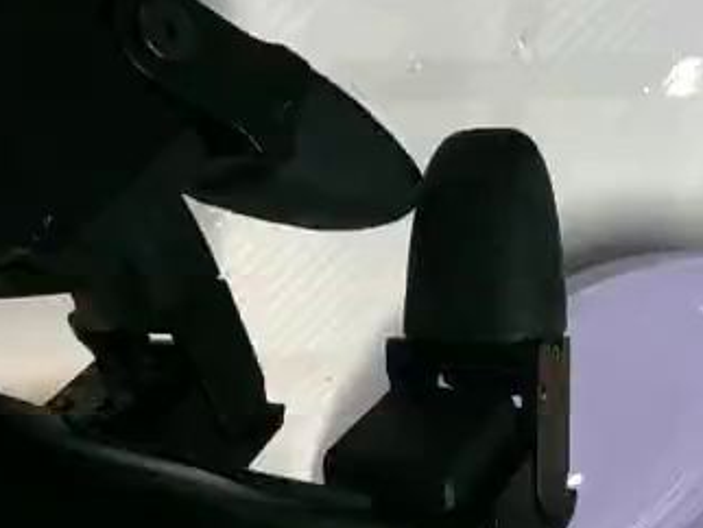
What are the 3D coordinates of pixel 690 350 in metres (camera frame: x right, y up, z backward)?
(0.131, -0.033, -0.317)

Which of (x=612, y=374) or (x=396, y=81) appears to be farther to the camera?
(x=612, y=374)

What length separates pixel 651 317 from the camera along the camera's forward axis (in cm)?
29.9

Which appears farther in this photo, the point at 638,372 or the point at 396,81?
the point at 638,372

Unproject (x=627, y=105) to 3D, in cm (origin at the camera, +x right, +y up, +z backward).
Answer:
(8.3, 4.8, -25.6)

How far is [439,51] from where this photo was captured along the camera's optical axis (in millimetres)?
227

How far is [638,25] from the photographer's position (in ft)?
0.80

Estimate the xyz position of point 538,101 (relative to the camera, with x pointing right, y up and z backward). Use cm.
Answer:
(5.3, 4.6, -24.5)

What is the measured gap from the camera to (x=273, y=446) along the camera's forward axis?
0.27 metres

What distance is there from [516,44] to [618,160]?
57 millimetres

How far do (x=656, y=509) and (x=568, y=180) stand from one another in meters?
0.18

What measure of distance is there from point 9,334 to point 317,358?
0.281 feet

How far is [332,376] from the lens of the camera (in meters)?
0.27

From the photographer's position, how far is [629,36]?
24.4 centimetres

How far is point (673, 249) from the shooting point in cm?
29.4

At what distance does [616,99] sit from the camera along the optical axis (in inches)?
9.98

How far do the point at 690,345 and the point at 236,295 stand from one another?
17.8 cm

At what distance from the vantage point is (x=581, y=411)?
0.31 metres

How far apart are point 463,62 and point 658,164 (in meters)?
0.08

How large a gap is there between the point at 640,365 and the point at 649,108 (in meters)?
0.10
